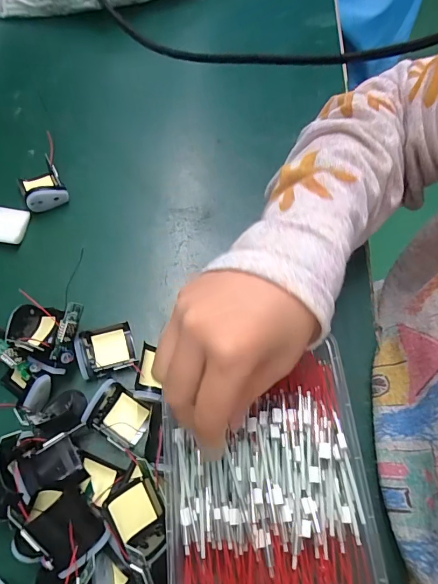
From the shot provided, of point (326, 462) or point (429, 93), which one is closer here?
point (326, 462)

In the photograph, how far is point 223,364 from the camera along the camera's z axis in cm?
18.1

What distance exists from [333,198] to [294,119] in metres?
0.226

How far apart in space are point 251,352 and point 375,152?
6.80 inches

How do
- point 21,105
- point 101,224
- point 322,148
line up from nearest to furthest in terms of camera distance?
point 322,148, point 101,224, point 21,105

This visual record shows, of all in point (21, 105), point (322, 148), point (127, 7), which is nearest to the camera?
point (322, 148)

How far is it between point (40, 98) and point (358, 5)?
0.656 meters

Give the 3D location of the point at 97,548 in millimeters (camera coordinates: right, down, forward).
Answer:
(-72, 151, 225)

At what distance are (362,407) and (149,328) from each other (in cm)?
17.2

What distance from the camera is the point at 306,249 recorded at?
0.692 ft

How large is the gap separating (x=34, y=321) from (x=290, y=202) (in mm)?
207

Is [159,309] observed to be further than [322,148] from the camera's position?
Yes

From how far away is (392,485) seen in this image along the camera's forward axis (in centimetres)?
26.3

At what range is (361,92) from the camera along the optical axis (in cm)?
29.9

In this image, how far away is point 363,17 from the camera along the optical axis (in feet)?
2.596

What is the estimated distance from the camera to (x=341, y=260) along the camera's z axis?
0.218 meters

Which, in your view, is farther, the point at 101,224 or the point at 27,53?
the point at 27,53

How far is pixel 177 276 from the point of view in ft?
1.101

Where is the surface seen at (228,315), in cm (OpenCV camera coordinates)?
(0.4, 1.1, 18.9)

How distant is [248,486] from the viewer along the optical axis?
0.227 meters

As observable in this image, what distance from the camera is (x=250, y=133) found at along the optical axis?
42.1 centimetres

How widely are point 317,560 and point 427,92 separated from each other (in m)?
0.292

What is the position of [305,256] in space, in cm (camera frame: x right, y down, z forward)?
(4.3, -1.7, 20.9)
